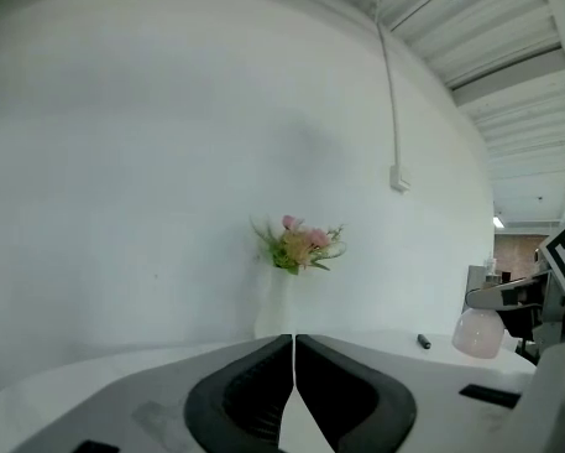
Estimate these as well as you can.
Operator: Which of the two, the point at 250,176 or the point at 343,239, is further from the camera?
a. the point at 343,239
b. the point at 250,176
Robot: a. the point at 343,239
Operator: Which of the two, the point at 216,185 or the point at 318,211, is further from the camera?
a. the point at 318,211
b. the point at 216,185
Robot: a. the point at 318,211
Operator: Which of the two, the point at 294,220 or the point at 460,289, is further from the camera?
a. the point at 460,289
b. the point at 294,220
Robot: a. the point at 460,289
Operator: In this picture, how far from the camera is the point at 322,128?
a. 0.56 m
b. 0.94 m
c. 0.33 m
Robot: a. 0.56 m
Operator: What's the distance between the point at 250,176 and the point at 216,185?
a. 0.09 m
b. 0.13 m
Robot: a. 0.09 m
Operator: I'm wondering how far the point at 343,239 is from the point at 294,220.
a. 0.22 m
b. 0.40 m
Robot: a. 0.22 m
